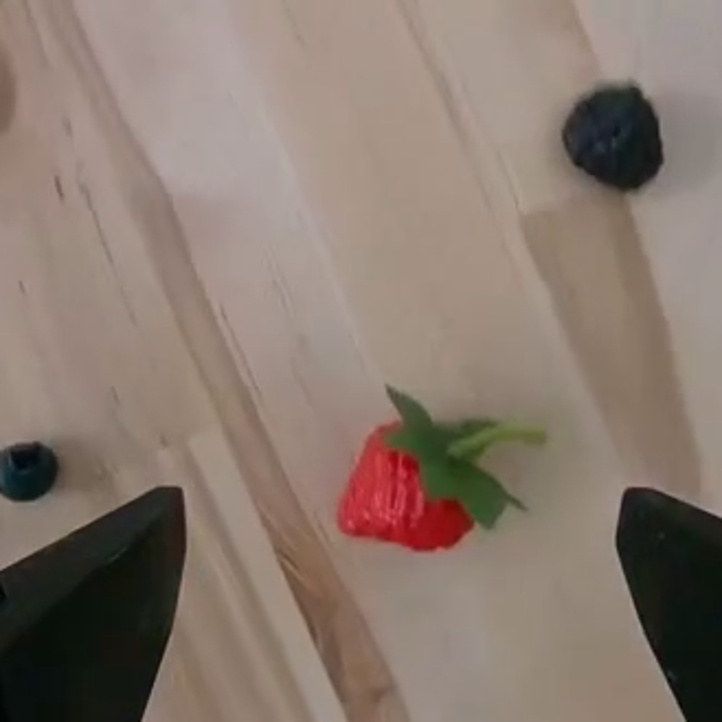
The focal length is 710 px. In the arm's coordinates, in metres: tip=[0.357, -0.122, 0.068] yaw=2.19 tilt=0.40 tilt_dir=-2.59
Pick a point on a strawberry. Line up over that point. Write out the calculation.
Strawberry: pixel (415, 483)
Where the gripper would land: (391, 495)
Error right in the image ≈ 0.005 m
Error up in the image ≈ 0.002 m
Image right, in the arm's axes = (cos(yaw), sin(yaw)) = (cos(2.19), sin(2.19)) = (-0.580, 0.814)
Image up, in the arm's axes = (-sin(yaw), cos(yaw)) = (-0.814, -0.580)
Move = error right × image right + error up × image up = 0.005 × (-0.580, 0.814) + 0.002 × (-0.814, -0.580) = (-0.005, 0.003) m
Target = tip + move = (0.357, -0.122) + (-0.005, 0.003) = (0.352, -0.119) m
Length of the move = √((-0.005)² + 0.003²) = 0.006 m
Lined up before the move (within 0.02 m)? 0.006 < 0.02, so yes
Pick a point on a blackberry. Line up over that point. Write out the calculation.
Blackberry: pixel (613, 137)
Where the gripper would land: (391, 495)
Error right in the image ≈ 0.057 m
Error up in the image ≈ 0.087 m
Image right, in the arm's axes = (cos(yaw), sin(yaw)) = (cos(2.19), sin(2.19)) = (-0.580, 0.814)
Image up, in the arm's axes = (-sin(yaw), cos(yaw)) = (-0.814, -0.580)
Move = error right × image right + error up × image up = 0.057 × (-0.580, 0.814) + 0.087 × (-0.814, -0.580) = (-0.104, -0.004) m
Target = tip + move = (0.357, -0.122) + (-0.104, -0.004) = (0.253, -0.126) m
Length of the move = √((-0.104)² + (-0.004)²) = 0.104 m
Lined up before the move (within 0.02 m)? 0.104 ≥ 0.02, so no
